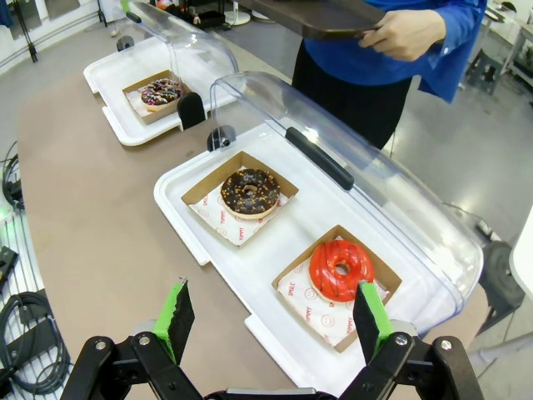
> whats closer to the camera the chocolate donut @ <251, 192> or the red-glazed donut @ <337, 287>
the red-glazed donut
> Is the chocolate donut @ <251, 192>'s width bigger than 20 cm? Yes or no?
no
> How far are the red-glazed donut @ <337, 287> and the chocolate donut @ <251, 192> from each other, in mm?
200 mm
